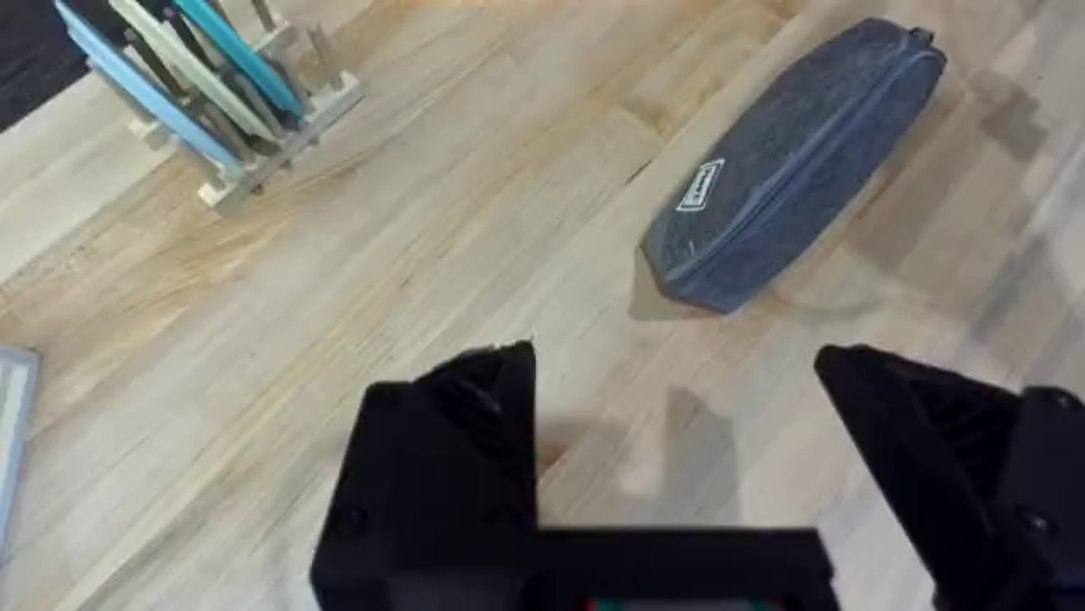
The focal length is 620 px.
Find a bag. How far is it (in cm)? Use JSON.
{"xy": [804, 146], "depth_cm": 33.7}
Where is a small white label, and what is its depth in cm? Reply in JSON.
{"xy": [695, 197], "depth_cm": 37.9}
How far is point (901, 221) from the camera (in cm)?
43.6
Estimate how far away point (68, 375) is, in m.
0.363
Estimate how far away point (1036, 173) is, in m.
0.455
